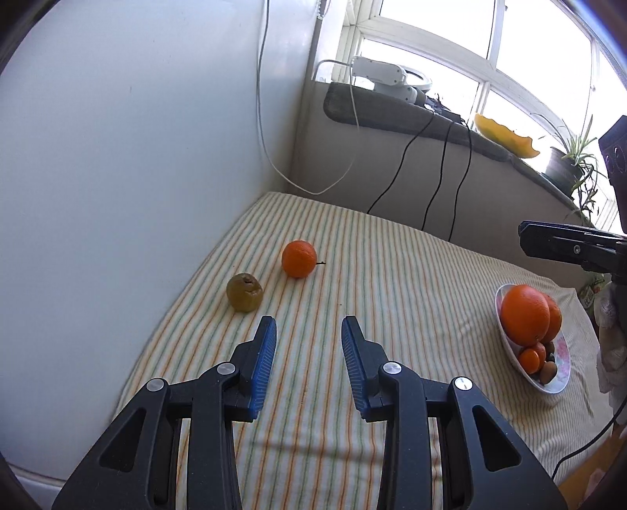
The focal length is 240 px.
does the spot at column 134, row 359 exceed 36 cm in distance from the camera nope
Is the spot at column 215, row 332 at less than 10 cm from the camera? nope
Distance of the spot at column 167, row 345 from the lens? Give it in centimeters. 16.7 cm
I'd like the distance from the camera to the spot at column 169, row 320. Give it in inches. 7.3 in
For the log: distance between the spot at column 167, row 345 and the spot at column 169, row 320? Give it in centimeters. 2.5 cm
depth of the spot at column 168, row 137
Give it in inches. 5.3 in
